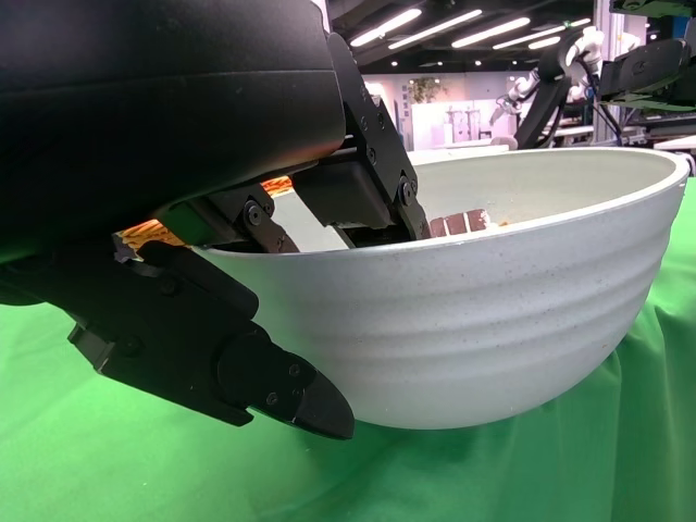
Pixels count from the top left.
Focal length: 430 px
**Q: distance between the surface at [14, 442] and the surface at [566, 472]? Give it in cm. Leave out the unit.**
24.9

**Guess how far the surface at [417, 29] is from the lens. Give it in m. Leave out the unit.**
5.618

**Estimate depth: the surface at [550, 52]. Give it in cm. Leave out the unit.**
185.6

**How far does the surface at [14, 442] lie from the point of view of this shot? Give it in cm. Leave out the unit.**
20.4

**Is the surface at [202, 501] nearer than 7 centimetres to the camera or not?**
nope

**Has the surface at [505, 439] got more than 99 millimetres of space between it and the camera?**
yep

